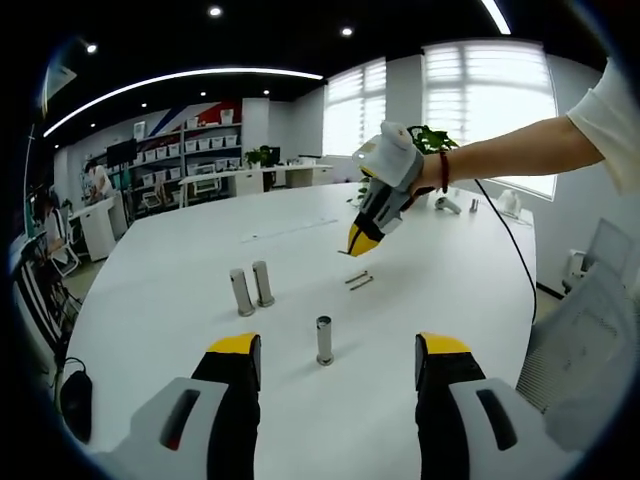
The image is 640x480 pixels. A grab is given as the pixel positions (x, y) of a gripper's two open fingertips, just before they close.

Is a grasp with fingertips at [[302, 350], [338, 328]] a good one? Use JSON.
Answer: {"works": true}

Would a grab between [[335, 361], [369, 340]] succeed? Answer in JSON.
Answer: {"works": false, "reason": "misses"}

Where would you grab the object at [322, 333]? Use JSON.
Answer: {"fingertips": [[302, 332], [347, 350]]}

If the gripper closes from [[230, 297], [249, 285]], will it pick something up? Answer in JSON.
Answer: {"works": true}

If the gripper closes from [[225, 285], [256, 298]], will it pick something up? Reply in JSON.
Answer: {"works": true}

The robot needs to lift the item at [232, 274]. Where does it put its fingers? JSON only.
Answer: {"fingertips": [[230, 293], [252, 289]]}

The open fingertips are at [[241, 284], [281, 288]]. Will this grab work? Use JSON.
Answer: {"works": false, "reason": "blocked"}

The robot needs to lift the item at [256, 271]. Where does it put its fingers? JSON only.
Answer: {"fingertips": [[243, 278], [283, 286]]}

